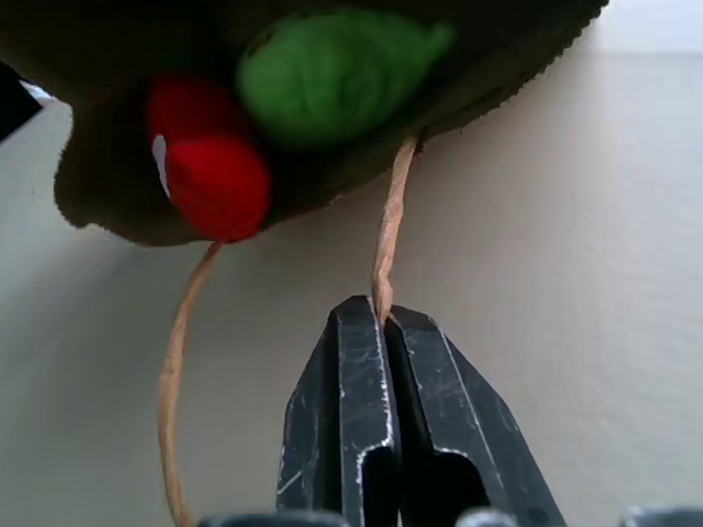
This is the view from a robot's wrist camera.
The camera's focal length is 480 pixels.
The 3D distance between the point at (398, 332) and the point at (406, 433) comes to 18 mm.
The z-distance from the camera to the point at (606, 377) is 120 mm.
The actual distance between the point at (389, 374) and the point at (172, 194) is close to 99 mm.
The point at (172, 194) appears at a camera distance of 140 mm.
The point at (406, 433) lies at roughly 64 mm from the camera.
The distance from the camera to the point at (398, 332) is 77 mm.
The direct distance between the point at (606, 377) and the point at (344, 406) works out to 87 mm.
